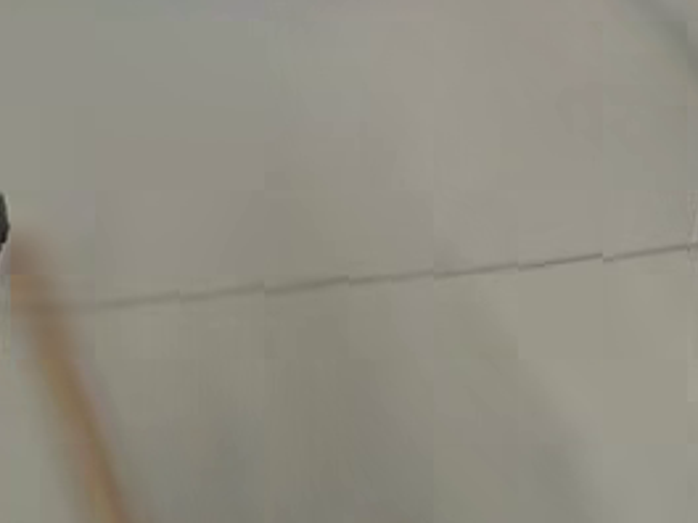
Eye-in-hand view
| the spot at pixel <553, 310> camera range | 12 inches |
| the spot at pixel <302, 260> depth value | 12 inches |
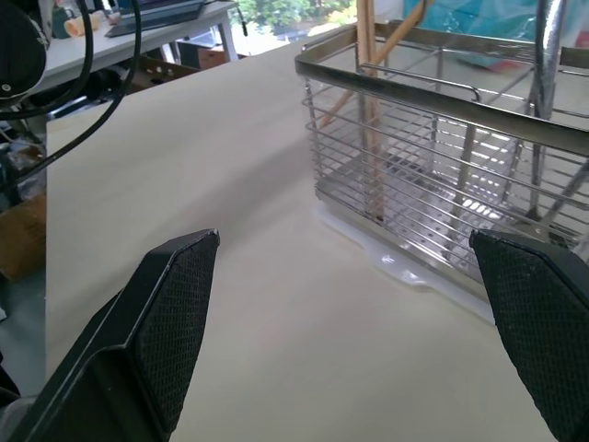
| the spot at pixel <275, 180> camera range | 16 inches |
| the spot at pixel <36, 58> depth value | 9 inches |
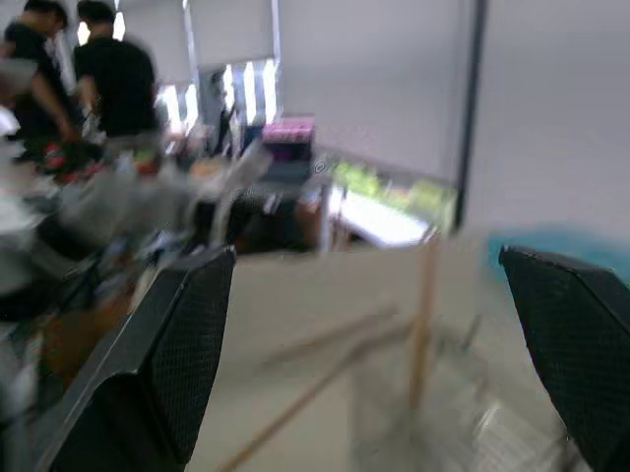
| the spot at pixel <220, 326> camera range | 4 inches |
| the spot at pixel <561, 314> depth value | 3 inches |
